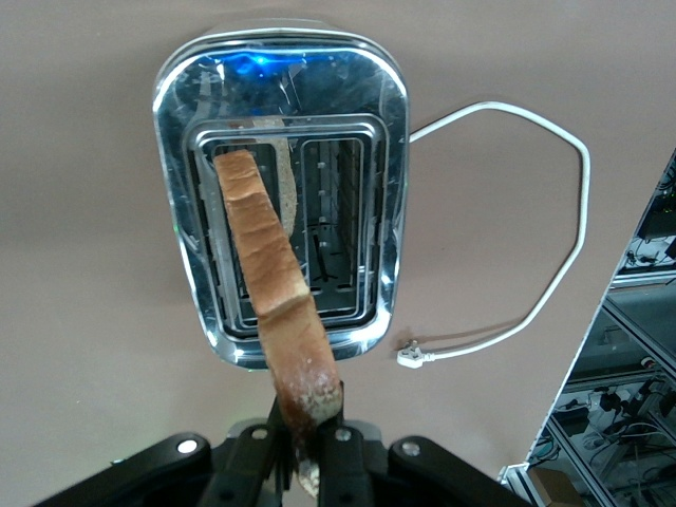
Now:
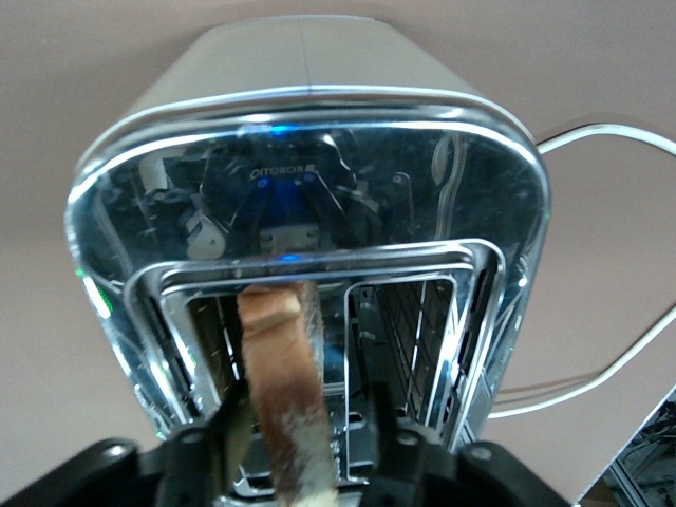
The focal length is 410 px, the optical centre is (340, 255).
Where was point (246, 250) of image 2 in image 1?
[248, 114]
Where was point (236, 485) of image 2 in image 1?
[232, 321]
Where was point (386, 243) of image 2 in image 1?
[321, 113]
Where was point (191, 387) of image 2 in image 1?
[210, 217]
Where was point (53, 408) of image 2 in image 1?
[65, 348]
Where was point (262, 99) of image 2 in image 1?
[256, 33]
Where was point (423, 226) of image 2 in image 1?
[340, 103]
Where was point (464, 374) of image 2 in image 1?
[378, 220]
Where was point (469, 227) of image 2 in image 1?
[364, 105]
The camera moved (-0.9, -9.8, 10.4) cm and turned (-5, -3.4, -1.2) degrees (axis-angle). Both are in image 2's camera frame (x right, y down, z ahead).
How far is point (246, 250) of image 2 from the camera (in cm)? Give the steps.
Match in image 1: (248, 114)
Lens distortion: small
Without the rotation = (248, 114) rotated by (5, 3.4, 1.2) degrees = (274, 73)
Parallax in y = 73 - 250 = -177 px
Pixels from centre = 73 - 255 = -182 px
Depth = (focal length * move down - pixels from centre * move ahead) / parallax = (410 * (-9.8) - (-182) * 10.4) / (-177) = (-4018 - (-1892.8)) / (-177) = -2125.2 / (-177) = 12.0 cm
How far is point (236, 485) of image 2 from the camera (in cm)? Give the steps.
Match in image 1: (232, 321)
Lens distortion: small
Without the rotation = (232, 321) rotated by (5, 3.4, 1.2) degrees = (258, 282)
Parallax in y = 282 - 485 = -203 px
Pixels from centre = 282 - 255 = 27 px
Depth = (focal length * move down - pixels from centre * move ahead) / parallax = (410 * (-9.8) - 27 * 10.4) / (-203) = (-4018 - 280.8) / (-203) = -4298.8 / (-203) = 21.2 cm
